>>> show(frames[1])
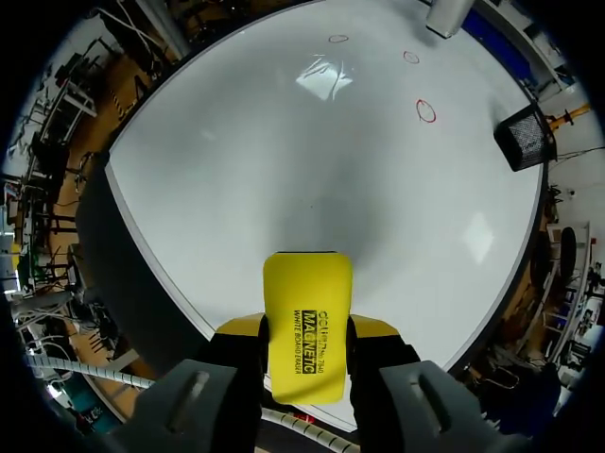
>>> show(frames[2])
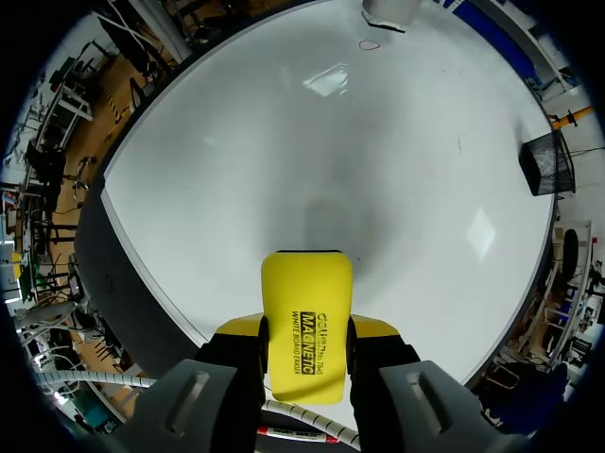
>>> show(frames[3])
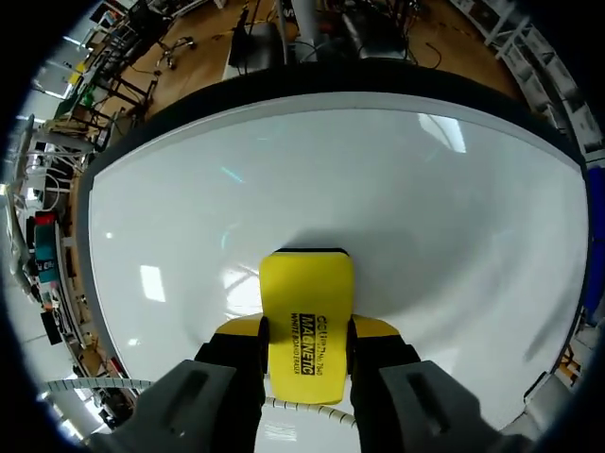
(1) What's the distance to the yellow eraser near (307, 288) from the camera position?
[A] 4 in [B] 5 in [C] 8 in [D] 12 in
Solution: [A]
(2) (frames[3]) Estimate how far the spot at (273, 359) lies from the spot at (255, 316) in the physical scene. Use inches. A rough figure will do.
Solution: 1 in
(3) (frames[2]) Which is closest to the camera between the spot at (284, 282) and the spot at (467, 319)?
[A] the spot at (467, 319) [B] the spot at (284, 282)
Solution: [B]
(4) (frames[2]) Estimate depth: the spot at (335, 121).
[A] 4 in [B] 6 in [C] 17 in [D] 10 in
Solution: [B]
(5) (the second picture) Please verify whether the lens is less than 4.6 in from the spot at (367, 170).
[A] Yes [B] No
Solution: [B]
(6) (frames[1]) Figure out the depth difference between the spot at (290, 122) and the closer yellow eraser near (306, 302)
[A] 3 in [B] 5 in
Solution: [A]
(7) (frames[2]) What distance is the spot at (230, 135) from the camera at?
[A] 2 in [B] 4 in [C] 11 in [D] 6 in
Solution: [D]
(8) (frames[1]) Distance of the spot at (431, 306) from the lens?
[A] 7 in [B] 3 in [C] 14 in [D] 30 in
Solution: [A]
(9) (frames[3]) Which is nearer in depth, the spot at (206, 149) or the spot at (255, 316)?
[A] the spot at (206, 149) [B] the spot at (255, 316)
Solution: [B]
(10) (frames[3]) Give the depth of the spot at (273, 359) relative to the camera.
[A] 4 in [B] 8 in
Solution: [A]
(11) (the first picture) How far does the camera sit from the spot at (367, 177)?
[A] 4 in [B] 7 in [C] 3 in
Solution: [B]
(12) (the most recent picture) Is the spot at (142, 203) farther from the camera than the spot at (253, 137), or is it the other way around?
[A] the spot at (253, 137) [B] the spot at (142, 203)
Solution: [B]
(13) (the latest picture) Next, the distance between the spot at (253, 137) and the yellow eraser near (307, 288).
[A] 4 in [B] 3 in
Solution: [A]
